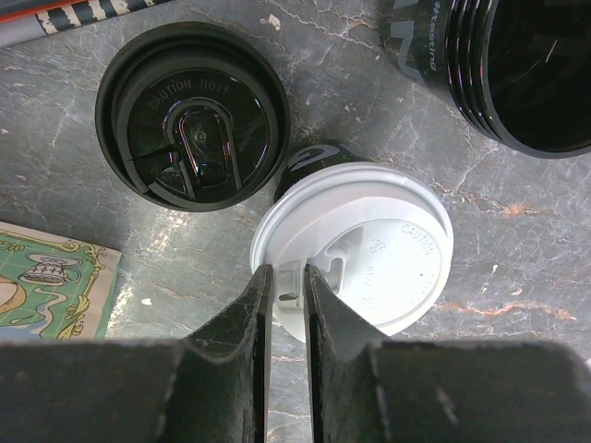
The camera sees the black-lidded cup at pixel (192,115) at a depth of 6 in.
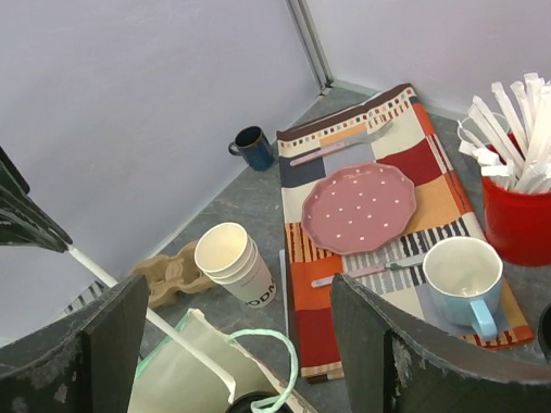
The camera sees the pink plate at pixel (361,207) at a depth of 30 in.
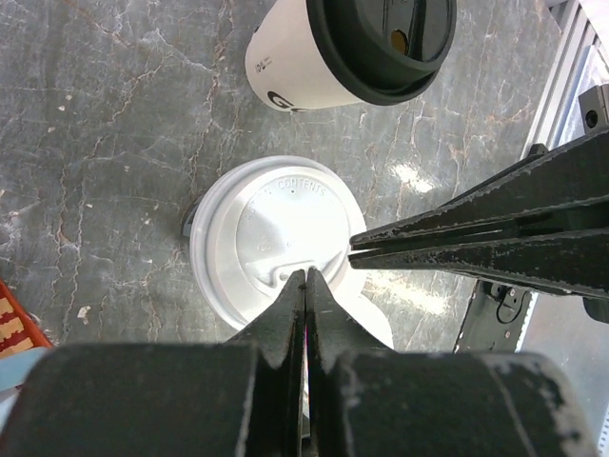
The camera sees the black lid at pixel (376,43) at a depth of 6 in.
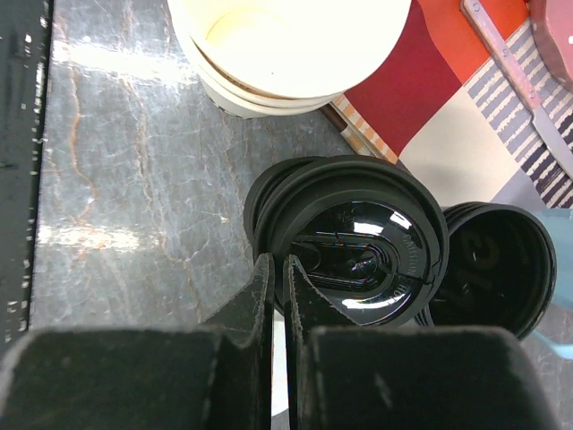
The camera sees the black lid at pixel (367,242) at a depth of 6 in.
